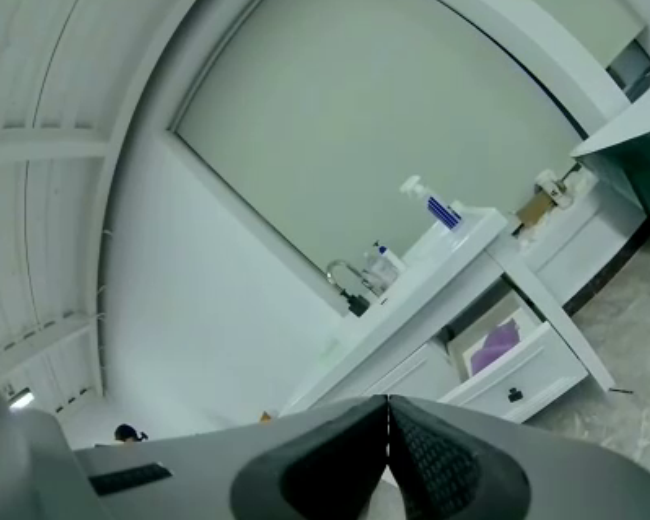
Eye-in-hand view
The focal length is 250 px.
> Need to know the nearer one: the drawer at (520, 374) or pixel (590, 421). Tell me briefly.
That would be the drawer at (520, 374).
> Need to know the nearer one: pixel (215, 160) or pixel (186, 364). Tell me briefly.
That would be pixel (215, 160).
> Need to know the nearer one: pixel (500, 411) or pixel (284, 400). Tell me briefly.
That would be pixel (500, 411).
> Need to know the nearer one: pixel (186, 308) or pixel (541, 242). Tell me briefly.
That would be pixel (541, 242).
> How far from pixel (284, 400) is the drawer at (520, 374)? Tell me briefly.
My estimate is 159.7 cm.
